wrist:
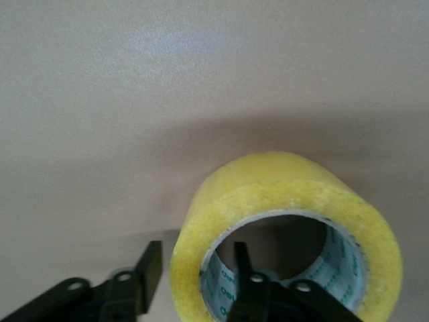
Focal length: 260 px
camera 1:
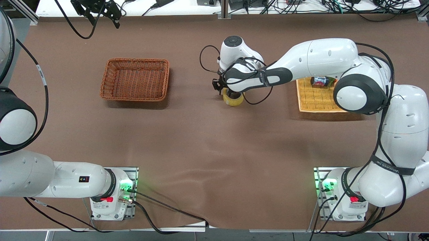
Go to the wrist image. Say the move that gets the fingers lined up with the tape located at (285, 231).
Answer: Jog 5.6 cm right and 1.4 cm up.
